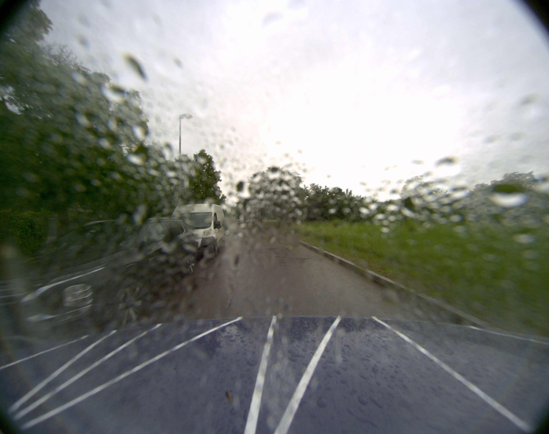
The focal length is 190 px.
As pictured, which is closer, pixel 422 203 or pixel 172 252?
pixel 172 252

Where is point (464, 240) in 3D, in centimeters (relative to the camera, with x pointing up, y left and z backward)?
(-86, -756, -773)

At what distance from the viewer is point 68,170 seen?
12.6 ft

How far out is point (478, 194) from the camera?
28801mm

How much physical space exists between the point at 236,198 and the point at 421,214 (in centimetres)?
3682

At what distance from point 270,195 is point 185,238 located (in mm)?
18452

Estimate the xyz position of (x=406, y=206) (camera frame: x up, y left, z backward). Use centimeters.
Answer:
(187, -1885, -2763)

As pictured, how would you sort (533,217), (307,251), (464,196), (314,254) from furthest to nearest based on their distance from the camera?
(464,196) > (533,217) > (307,251) > (314,254)

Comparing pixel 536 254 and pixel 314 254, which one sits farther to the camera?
pixel 314 254

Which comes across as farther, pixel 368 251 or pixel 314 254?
pixel 314 254

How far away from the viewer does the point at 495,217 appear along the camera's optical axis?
23.5 metres

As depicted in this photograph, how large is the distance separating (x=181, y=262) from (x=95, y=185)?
257cm

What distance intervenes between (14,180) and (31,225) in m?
6.13

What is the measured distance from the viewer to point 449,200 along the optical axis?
80.0ft

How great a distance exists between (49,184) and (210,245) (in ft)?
15.1

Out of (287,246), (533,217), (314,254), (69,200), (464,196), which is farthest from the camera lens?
(464,196)

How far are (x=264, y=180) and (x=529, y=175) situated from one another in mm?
34919

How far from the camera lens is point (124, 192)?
5316mm

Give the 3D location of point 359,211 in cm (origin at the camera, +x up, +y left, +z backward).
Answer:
(112, -1190, -2737)

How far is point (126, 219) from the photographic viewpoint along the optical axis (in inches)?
614

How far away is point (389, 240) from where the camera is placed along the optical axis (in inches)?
338

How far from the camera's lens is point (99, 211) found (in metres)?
5.21

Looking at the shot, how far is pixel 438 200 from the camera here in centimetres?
2421
